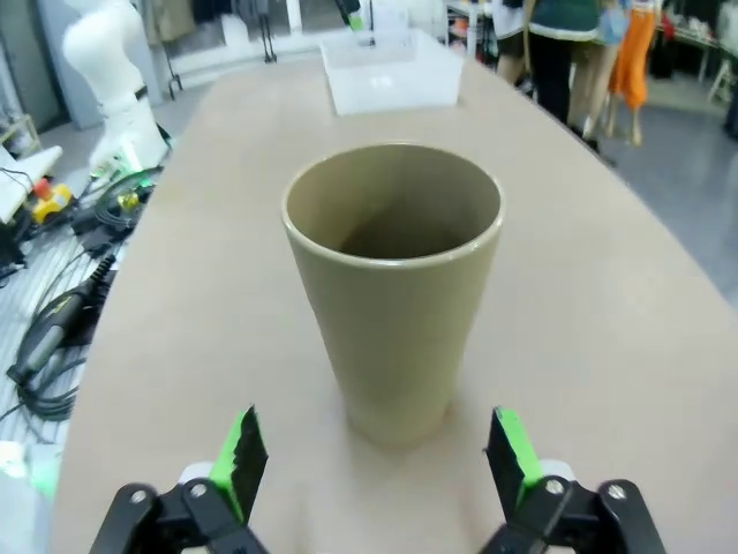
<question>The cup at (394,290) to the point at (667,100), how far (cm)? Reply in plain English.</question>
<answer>It's about 441.6 cm.</answer>
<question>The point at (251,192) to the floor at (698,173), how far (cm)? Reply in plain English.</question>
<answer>It's about 288.8 cm.</answer>
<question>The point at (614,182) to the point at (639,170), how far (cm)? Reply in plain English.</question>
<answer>It's about 215.5 cm.</answer>
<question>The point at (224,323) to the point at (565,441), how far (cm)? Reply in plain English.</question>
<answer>It's about 27.0 cm.</answer>
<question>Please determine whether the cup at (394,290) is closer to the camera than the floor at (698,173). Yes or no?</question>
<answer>yes</answer>
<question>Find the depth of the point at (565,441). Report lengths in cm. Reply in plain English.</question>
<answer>The camera is 23.9 cm from the point at (565,441).</answer>
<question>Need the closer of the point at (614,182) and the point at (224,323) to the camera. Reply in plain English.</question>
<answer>It's the point at (224,323).</answer>
